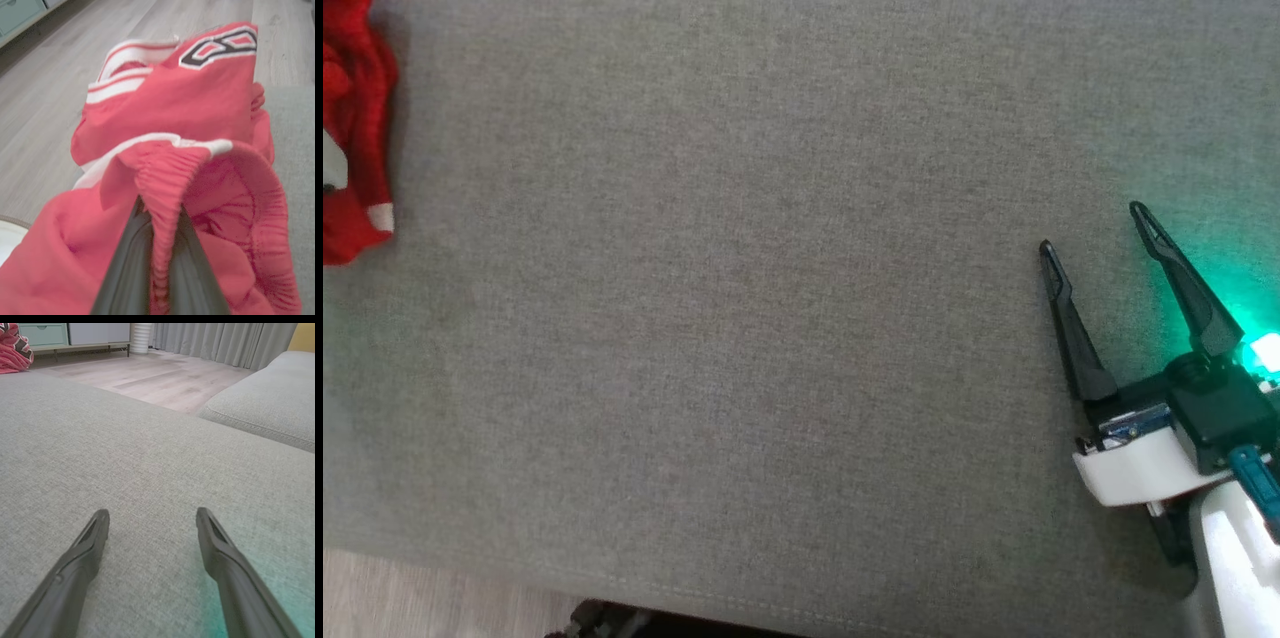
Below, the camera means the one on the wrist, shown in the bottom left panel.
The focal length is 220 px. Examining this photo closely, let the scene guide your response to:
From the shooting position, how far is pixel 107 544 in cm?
10.0

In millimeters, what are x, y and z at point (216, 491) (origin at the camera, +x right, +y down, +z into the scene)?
(38, 7, 141)

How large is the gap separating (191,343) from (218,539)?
12.891 feet

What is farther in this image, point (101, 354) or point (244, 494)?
point (101, 354)

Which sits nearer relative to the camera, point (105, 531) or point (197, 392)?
point (105, 531)

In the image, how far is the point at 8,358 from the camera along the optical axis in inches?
14.93

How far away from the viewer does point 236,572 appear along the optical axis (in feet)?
0.224

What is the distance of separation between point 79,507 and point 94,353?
10.415ft

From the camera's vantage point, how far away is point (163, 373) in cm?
227.4

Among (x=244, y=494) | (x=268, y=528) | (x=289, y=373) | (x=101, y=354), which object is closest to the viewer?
(x=268, y=528)

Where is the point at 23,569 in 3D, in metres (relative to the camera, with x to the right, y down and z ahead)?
(-0.057, 0.038, 0.086)

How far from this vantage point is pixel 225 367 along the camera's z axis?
299.2cm

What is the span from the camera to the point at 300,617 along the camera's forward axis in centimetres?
8.2

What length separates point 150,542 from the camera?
0.338 feet

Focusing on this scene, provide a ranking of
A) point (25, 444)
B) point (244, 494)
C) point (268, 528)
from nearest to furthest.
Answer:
1. point (268, 528)
2. point (244, 494)
3. point (25, 444)

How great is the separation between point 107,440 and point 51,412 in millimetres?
85

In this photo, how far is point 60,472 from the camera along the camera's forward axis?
139mm

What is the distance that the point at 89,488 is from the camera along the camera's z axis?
130 millimetres

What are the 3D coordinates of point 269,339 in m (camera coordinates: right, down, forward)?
(1.434, -1.810, 2.899)

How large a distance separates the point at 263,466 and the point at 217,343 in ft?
12.048

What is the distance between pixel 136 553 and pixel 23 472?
0.095 m

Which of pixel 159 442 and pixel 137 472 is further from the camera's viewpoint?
pixel 159 442

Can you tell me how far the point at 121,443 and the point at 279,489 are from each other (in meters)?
0.123
